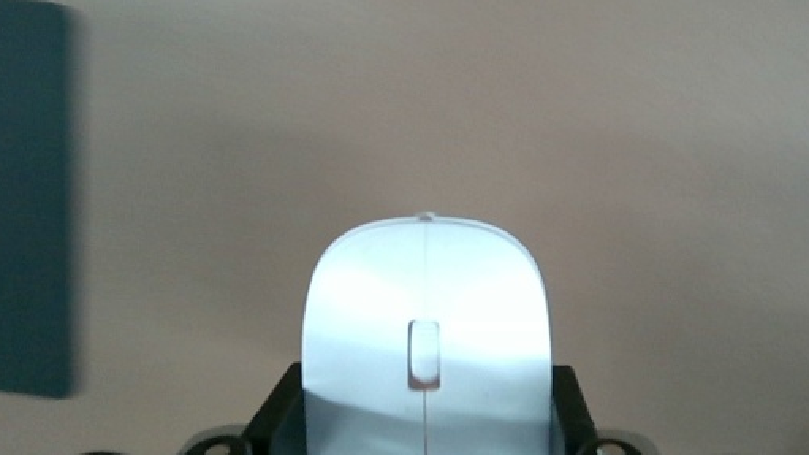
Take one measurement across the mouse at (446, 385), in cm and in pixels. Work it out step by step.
Physical span ≈ 5.5 cm
Edges: (303, 385), (550, 385)
Span in the image = 550 - 303 = 247 px
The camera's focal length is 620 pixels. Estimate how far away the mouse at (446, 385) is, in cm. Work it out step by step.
Depth = focal length * physical span / span in the image = 620 * 5.5 / 247 = 13.8 cm
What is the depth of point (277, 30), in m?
0.289
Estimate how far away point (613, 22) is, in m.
0.280
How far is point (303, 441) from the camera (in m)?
0.143
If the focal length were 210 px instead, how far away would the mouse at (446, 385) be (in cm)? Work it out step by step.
Depth = focal length * physical span / span in the image = 210 * 5.5 / 247 = 4.7 cm
